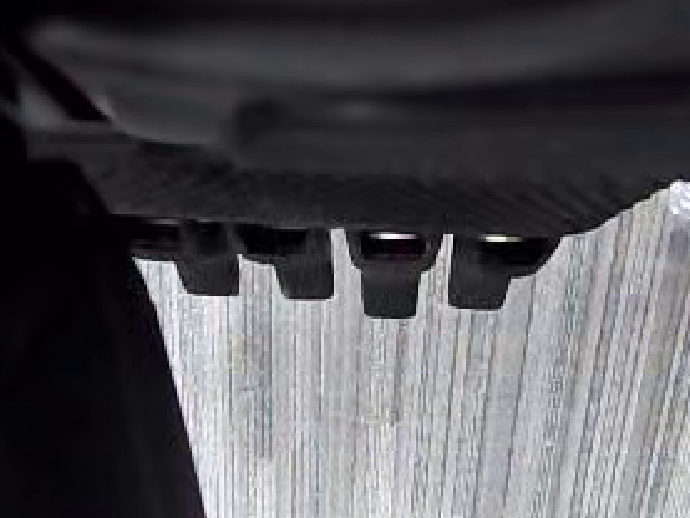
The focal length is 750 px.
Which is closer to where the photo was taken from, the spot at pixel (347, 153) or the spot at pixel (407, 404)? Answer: The spot at pixel (347, 153).
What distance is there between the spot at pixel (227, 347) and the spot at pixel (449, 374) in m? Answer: 0.233 meters.
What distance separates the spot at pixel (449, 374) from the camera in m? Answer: 0.710 meters.
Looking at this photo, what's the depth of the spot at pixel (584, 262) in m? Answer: 0.640 meters.
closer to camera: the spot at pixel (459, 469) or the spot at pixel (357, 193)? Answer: The spot at pixel (357, 193).
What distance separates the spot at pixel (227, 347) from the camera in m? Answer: 0.782 meters.
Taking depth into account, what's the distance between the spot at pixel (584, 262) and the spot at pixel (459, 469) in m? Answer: 0.252 meters.
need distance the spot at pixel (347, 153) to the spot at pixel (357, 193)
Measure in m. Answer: 0.008 meters.
